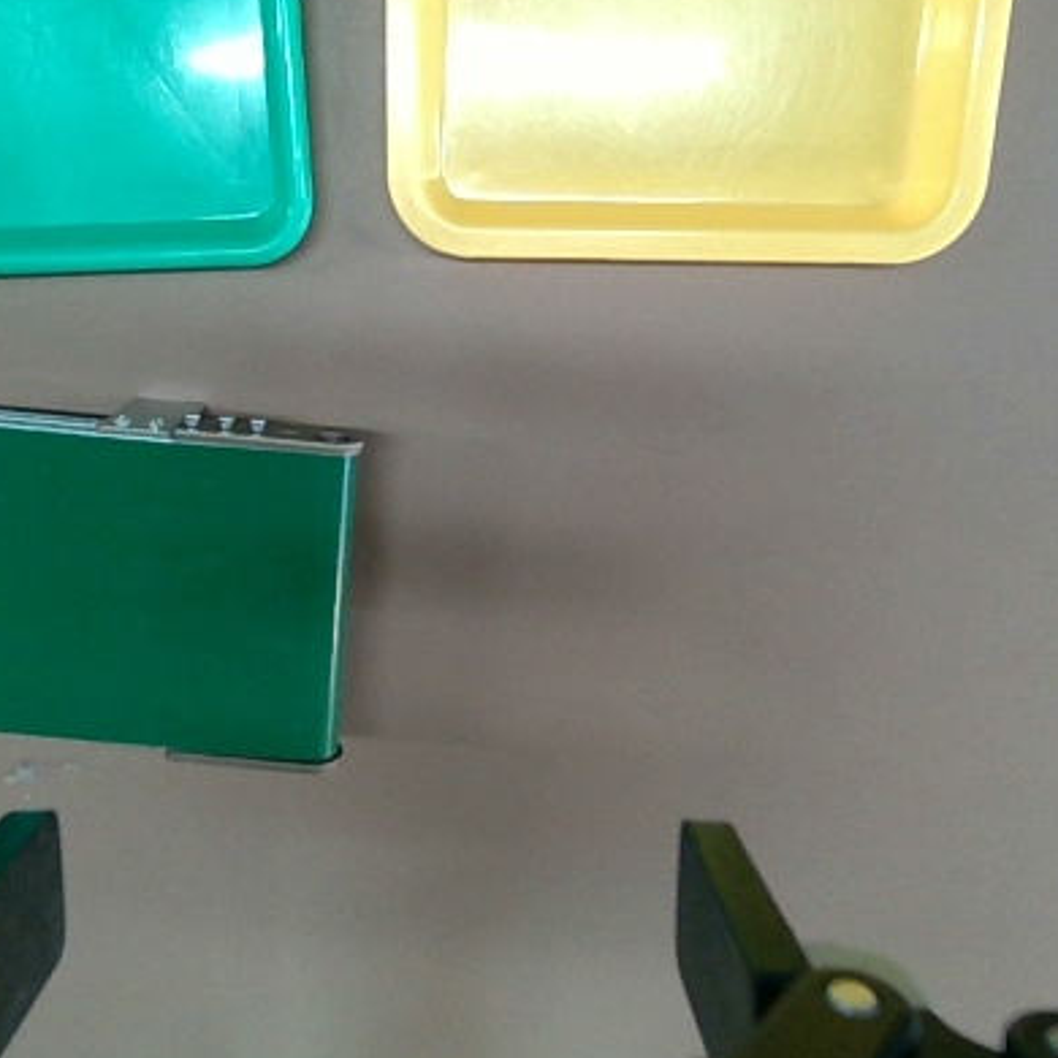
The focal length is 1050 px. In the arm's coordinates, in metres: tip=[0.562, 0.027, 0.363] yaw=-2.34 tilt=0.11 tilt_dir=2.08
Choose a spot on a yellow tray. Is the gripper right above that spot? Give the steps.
Yellow tray: pixel (693, 31)
Going straight down, the gripper lands at: (443, 418)
Gap right in the image: about 0.115 m
Gap up in the image: about 0.179 m
Image right, in the arm's axes = (cos(yaw), sin(yaw)) = (cos(-2.34), sin(-2.34)) = (-0.696, -0.718)
Image up, in the arm's axes = (-sin(yaw), cos(yaw)) = (0.718, -0.696)
Move = gap right * image right + gap up * image up = 0.115 * (-0.696, -0.718) + 0.179 * (0.718, -0.696) = (0.048, -0.207) m
New position = tip + move = (0.562, 0.027) + (0.048, -0.207) = (0.610, -0.180) m
Distance to move = sqrt(0.048^2 + (-0.207)^2) = 0.212 m
Lined up (within 0.02 m)? 0.212 >= 0.02, so no
